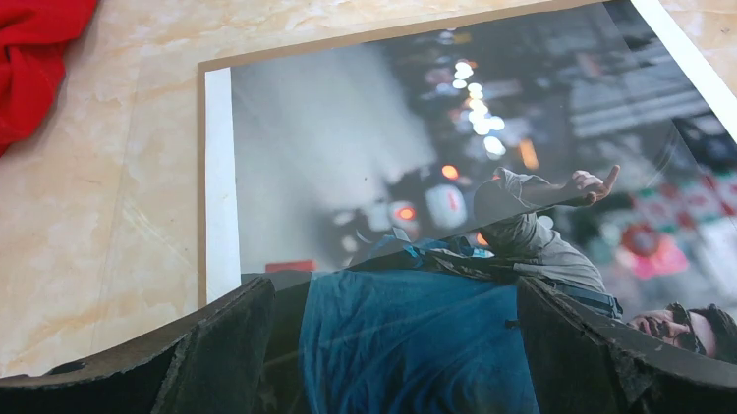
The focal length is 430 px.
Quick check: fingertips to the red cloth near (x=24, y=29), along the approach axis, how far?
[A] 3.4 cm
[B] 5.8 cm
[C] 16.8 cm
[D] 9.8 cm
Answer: C
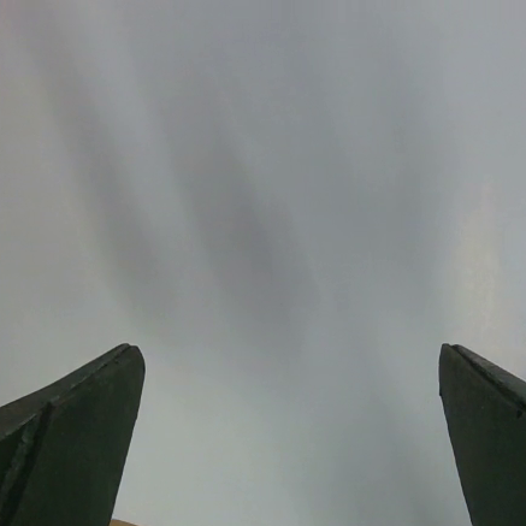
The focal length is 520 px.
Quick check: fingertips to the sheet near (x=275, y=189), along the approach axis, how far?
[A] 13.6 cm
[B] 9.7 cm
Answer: B
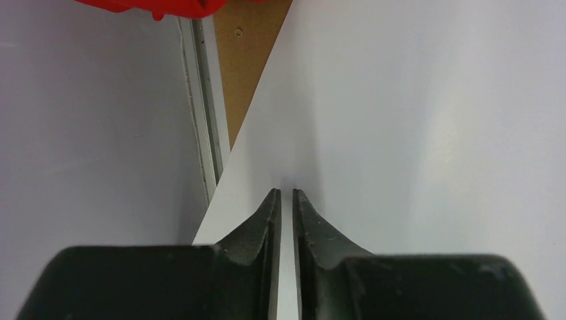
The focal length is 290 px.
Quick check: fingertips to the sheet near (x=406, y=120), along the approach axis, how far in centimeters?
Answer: 1.0 cm
